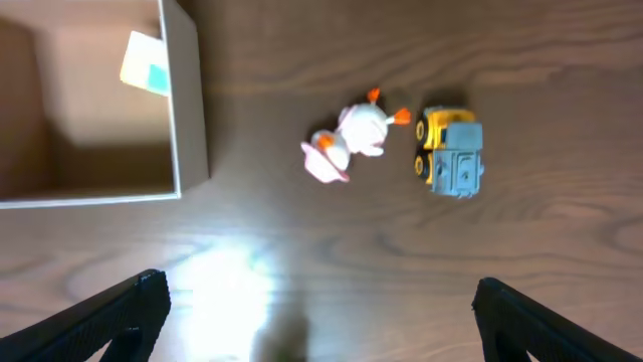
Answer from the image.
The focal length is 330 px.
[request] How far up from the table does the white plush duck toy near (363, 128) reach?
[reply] approx. 5.5 centimetres
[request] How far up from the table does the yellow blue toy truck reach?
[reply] approx. 7.0 centimetres
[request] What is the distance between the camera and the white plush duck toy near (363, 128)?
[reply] approx. 35.4 centimetres
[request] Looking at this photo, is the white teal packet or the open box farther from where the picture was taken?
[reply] the open box
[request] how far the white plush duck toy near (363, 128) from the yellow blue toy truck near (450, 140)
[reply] approx. 9.3 centimetres
